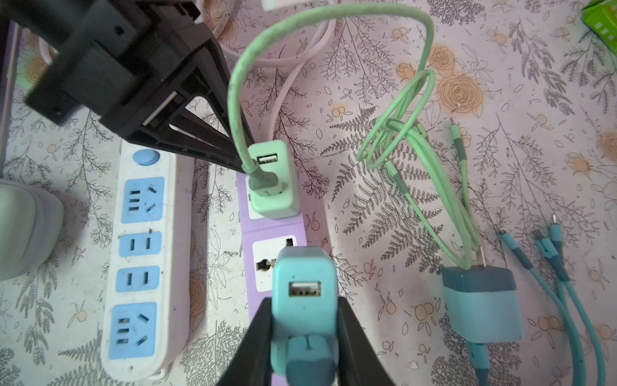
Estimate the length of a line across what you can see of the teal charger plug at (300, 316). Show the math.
Real size ≈ 2.4 cm
Edge pixels: (272, 316), (336, 316)
Apparent size = 336 - 272 = 64 px
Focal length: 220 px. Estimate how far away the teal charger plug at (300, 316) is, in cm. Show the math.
Depth = focal length × real size / apparent size = 220 × 2.4 / 64 = 8.2 cm
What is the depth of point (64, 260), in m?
0.198
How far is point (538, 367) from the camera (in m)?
0.167
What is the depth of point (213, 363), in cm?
17.6
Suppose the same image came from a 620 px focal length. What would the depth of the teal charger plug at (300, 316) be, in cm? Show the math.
Depth = focal length × real size / apparent size = 620 × 2.4 / 64 = 23.2 cm
